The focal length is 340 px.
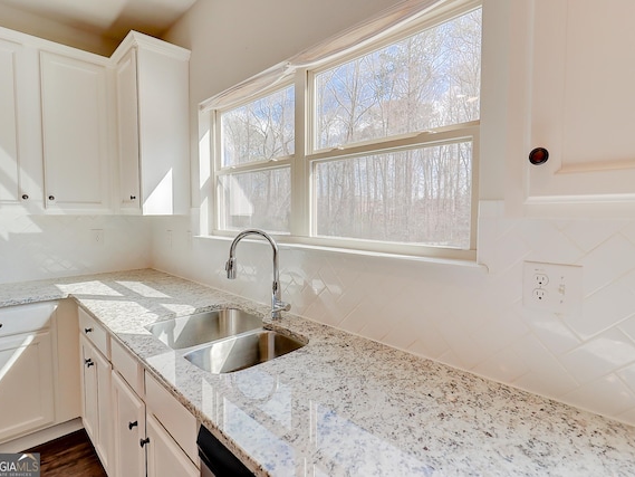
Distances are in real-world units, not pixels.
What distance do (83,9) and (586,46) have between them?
2.82 m

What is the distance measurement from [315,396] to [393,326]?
0.42 meters

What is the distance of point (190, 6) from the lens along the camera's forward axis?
221cm

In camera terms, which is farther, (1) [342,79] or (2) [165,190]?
(2) [165,190]

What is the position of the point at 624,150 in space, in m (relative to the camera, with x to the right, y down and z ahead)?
(0.46, -0.13, 0.50)

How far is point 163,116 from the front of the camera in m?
2.16

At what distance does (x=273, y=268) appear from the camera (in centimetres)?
152

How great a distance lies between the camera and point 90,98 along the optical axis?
7.43 feet

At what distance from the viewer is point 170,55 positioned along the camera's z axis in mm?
2163

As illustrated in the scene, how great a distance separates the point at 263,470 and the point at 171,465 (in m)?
0.60

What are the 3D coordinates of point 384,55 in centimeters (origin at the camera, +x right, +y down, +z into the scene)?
(26, -70, 130)

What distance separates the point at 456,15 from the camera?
42.3 inches

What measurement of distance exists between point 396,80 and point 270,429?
3.93ft

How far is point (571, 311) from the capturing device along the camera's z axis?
80cm

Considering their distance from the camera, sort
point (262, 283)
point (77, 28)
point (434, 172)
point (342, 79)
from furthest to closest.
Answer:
point (77, 28), point (262, 283), point (342, 79), point (434, 172)

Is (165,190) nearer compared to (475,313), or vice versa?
(475,313)

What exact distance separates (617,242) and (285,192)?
4.39 feet

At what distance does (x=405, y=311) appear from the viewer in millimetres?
1139

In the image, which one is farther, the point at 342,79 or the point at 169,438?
the point at 342,79

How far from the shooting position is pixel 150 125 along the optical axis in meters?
2.11

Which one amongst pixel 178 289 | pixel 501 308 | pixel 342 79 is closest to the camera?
pixel 501 308

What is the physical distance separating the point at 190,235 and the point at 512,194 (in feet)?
6.90

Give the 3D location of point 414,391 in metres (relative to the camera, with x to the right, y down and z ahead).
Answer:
(0.26, 0.40, 0.89)
